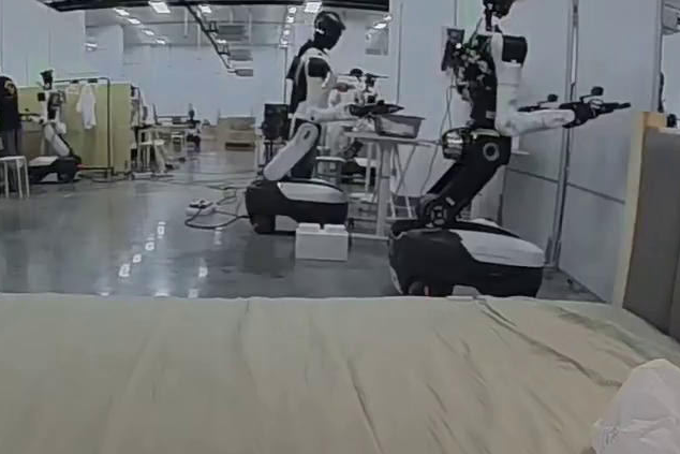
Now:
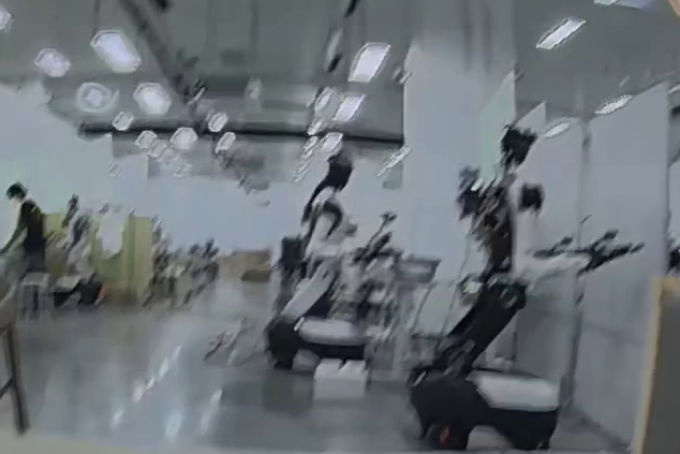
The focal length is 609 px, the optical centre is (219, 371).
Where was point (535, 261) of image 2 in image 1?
[519, 114]
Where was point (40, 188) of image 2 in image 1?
[11, 64]
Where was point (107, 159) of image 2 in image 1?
[81, 33]
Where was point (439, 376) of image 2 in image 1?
[421, 231]
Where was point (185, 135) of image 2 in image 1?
[161, 4]
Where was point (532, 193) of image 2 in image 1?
[515, 45]
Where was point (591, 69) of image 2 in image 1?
out of view
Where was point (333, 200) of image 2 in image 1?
[316, 61]
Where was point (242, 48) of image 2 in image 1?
out of view
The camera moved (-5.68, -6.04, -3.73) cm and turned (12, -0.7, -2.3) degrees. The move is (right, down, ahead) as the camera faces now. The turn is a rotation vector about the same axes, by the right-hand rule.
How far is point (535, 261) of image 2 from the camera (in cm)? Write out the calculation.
Match in image 1: (519, 114)
Lens distortion: too large to triangulate
Estimated depth: about 240.1 cm
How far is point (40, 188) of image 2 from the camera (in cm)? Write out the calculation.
Match in image 1: (11, 64)
Lens distortion: too large to triangulate
Estimated depth: about 740.5 cm
